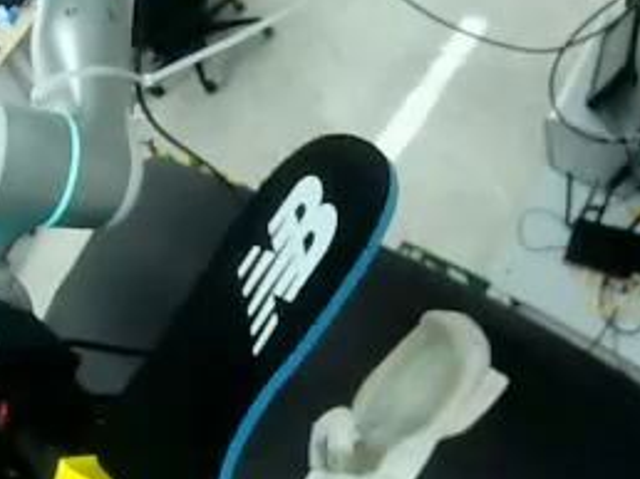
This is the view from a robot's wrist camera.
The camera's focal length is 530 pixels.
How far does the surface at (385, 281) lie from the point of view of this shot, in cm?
59.5cm

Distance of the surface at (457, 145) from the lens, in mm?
1573mm

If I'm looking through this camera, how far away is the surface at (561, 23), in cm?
163.9cm

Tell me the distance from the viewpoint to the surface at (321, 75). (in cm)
200.8cm

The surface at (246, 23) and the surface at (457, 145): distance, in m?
1.261m

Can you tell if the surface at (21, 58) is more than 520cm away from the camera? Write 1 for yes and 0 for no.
0

